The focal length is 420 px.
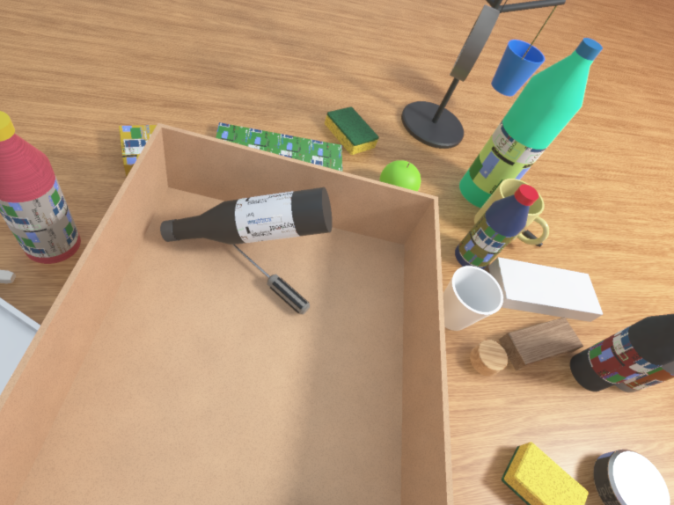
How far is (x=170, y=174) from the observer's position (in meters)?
0.63

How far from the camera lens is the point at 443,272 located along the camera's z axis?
2.285ft

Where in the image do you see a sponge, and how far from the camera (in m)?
(351, 130), 0.799 m

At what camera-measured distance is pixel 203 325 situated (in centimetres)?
54.4

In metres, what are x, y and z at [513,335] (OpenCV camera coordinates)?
(0.262, 0.123, 0.624)

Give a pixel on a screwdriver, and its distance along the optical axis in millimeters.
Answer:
[282, 289], 579 millimeters

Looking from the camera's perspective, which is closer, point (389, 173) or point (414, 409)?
point (414, 409)

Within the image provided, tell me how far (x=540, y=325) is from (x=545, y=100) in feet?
1.11

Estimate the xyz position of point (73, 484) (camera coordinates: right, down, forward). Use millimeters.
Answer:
(-261, 230, 420)

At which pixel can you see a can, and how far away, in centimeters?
(630, 485), 52.9 centimeters

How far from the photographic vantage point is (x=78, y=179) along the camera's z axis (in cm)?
62.5

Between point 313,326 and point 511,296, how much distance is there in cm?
32.1

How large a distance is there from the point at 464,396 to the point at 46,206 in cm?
56.8

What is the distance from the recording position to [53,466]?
1.392ft

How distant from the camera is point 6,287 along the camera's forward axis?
1.684ft

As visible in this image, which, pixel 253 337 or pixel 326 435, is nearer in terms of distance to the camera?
pixel 326 435

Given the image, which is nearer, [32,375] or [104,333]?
[32,375]

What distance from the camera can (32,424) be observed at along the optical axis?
0.40 m

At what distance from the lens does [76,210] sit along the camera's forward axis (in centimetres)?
59.5

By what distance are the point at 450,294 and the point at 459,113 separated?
0.56 metres
